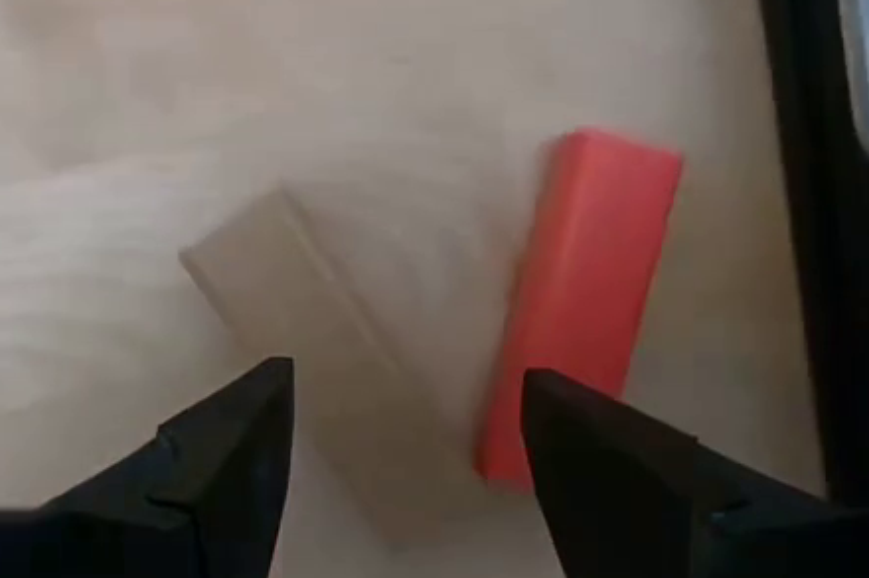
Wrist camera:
Query: Is the black rail at (x=820, y=208) on the gripper's right or left side?
Result: right
Query: In its own camera frame, must the tool tip rise or drop to point straight at the tan block at (x=328, y=385)?
Result: down
Query: is the red block at (x=581, y=306) more right than the gripper fingers
Result: yes
Query: Along the direction of approach, how far does the tan block at (x=328, y=385) lie ahead of the tips? Roughly is fine.
Result: approximately 1 in
